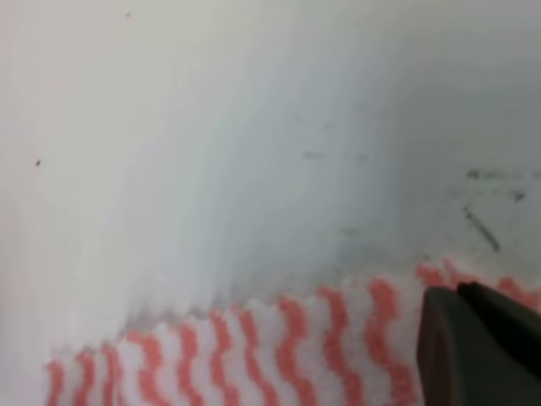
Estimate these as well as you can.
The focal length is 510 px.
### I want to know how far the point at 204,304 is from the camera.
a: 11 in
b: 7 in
b

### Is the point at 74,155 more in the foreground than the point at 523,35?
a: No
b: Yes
a

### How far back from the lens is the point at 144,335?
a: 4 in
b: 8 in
b

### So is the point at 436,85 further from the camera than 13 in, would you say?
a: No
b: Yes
a

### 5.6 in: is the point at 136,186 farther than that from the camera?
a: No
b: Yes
b

